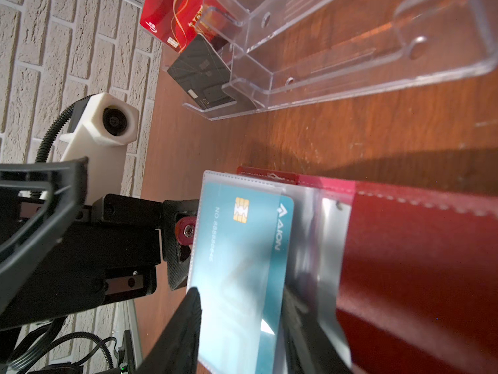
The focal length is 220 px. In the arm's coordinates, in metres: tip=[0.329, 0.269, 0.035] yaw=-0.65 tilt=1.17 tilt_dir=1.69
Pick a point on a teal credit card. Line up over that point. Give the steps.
Teal credit card: pixel (244, 221)
Going straight down, the gripper lands at: (252, 296)
Offset right in the picture: about 0.001 m
Offset up in the picture: about 0.030 m
Picture right, in the arm's axes = (cos(yaw), sin(yaw)) = (cos(-0.65), sin(-0.65)) = (0.796, -0.605)
Picture up, in the arm's axes = (-sin(yaw), cos(yaw)) = (0.605, 0.796)
Move = offset right * picture right + offset up * picture up = 0.001 * (0.796, -0.605) + 0.030 * (0.605, 0.796) = (0.019, 0.023) m
New position = tip + move = (0.329, 0.269) + (0.019, 0.023) = (0.348, 0.292) m
Length of the move = sqrt(0.019^2 + 0.023^2) = 0.030 m
Lined up before moving (within 0.02 m)? 0.030 >= 0.02, so no
